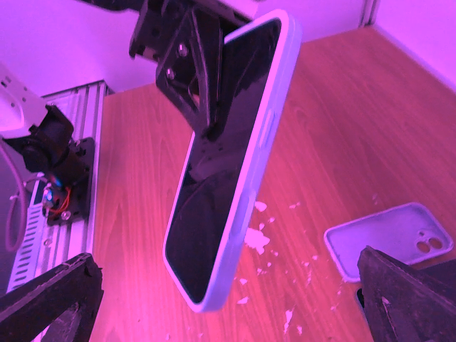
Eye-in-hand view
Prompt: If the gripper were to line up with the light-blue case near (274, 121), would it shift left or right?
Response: Going by the photo, right.

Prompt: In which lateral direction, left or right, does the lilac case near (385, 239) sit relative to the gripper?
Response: Right, I think.

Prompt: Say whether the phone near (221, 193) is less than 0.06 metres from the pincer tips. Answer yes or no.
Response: yes

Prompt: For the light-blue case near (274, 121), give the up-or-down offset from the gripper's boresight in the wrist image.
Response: Roughly 0.037 metres up.

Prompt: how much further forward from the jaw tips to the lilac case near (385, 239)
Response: It's 0.228 metres.

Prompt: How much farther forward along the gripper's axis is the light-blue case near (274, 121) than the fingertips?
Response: The light-blue case near (274, 121) is 0.052 metres ahead.

